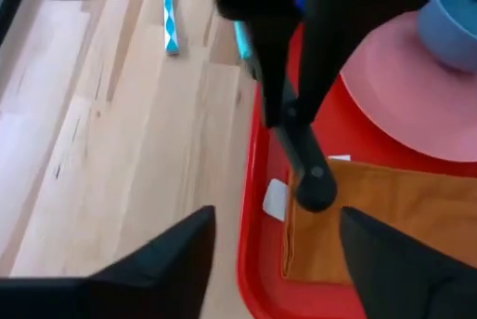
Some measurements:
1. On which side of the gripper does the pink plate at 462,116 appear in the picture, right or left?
right
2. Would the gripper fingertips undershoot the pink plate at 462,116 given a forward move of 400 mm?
no
